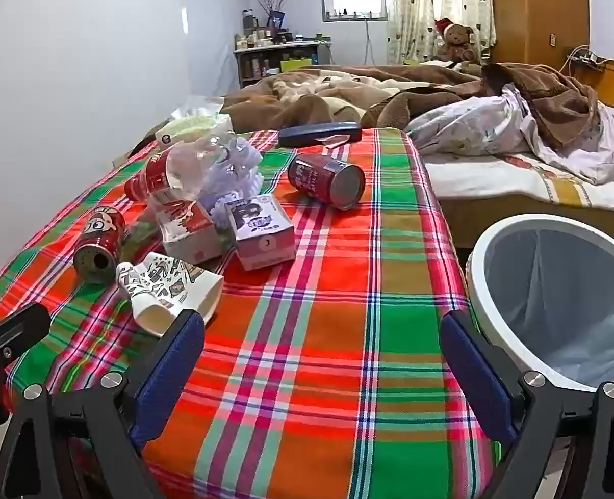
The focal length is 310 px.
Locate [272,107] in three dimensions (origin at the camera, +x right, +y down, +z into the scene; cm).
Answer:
(-9.0, -35.5, 72.8)

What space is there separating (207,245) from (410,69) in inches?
63.08

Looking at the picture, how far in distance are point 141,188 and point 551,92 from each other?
116.1 centimetres

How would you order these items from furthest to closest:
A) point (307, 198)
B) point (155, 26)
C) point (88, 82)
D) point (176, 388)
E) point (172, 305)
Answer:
point (155, 26), point (88, 82), point (307, 198), point (172, 305), point (176, 388)

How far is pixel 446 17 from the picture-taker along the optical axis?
1.884 metres

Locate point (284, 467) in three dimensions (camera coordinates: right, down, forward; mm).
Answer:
(-13, 118, 140)

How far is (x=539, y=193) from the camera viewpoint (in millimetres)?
568

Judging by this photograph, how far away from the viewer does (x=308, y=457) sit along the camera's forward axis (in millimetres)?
144

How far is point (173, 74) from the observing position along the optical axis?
153.5 centimetres

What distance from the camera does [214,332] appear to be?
0.221 m

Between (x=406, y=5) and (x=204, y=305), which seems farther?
(x=406, y=5)

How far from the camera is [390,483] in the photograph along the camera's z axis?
126mm

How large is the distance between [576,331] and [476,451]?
0.273 metres

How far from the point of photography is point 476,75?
1.926 m

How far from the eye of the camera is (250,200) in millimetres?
299

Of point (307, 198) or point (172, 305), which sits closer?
point (172, 305)

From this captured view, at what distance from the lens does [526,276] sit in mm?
312

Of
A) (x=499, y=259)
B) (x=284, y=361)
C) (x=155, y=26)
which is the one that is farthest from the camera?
(x=155, y=26)

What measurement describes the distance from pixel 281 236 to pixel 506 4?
2573 millimetres

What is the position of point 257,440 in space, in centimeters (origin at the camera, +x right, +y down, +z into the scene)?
(-2.9, 10.9, 15.4)

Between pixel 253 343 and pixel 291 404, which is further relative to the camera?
pixel 253 343

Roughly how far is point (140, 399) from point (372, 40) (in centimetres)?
288.3

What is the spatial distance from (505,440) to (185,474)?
16.4 centimetres
